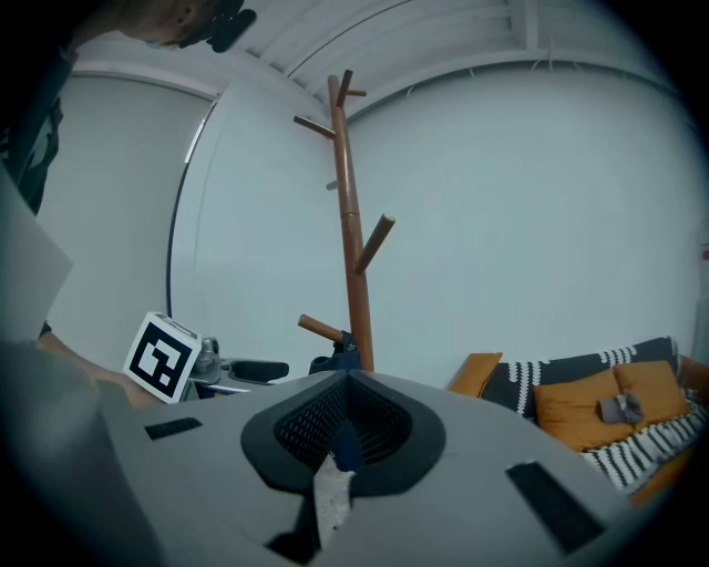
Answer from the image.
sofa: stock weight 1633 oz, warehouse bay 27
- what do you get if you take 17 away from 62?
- Taking 17 away from 62 leaves 45.
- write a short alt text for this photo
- A fisheye view from a gripper shows a plain room with furniture and a person at the left edge.
- Compute the depth of pixel (296, 391) in camera coordinates. Report lengths in centimeters.
- 7.3 cm
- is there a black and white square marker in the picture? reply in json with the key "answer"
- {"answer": "yes"}
- Tell me how far into the scene the stand @ (349, 223) sits, measured from the camera. Report lengths in centimeters.
- 24.7 cm
- Compute the depth of pixel (478, 289) in camera coordinates. Report lengths in centimeters.
- 76.1 cm
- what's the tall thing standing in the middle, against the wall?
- a wooden coat rack
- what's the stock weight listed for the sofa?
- 1633 oz
- Is the separation between pixel (322, 351) and the camera under 70 cm? Answer yes or no.
- No
